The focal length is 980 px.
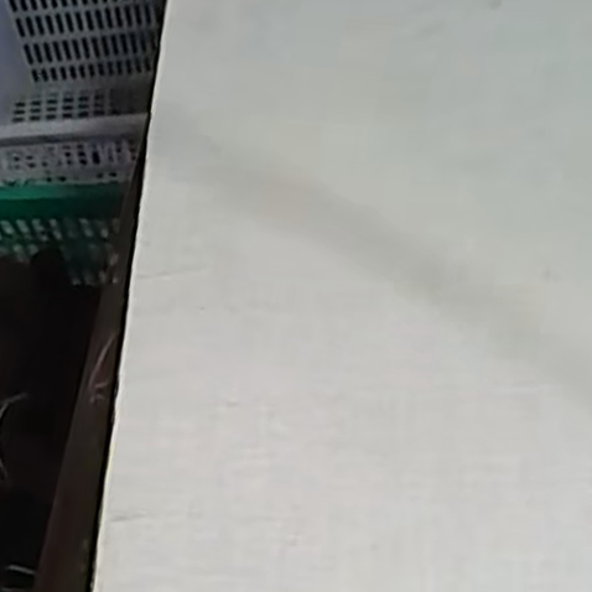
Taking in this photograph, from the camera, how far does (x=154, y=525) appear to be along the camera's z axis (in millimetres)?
254

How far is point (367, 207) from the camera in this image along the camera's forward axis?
321mm

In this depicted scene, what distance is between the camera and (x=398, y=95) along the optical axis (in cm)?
34.9

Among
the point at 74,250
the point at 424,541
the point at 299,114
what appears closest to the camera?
the point at 424,541

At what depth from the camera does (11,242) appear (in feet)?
3.270

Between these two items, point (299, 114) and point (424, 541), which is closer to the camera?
point (424, 541)

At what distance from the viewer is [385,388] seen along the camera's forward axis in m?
0.277

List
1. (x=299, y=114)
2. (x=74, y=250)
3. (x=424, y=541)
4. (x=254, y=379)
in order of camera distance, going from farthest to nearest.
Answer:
(x=74, y=250) → (x=299, y=114) → (x=254, y=379) → (x=424, y=541)

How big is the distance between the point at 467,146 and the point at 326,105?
54 mm

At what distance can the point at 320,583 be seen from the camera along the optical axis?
0.244 m

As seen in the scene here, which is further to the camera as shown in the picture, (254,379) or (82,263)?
(82,263)

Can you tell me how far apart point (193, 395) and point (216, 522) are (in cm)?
3.9

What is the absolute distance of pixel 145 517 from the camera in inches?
10.05

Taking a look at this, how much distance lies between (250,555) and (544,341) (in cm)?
10.5

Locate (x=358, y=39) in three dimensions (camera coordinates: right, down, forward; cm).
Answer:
(2.4, -9.7, 37.0)

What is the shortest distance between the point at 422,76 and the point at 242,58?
0.068 m

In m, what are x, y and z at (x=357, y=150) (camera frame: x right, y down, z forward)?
(0.021, -0.050, 0.337)

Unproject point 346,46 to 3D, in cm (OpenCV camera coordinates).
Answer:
(1.9, -9.4, 36.8)

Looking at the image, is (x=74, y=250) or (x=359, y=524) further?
(x=74, y=250)

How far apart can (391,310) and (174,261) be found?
6.9 cm

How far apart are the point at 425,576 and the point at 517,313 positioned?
0.085 m

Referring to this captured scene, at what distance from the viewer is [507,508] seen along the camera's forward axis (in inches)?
10.06

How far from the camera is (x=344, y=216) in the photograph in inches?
12.56
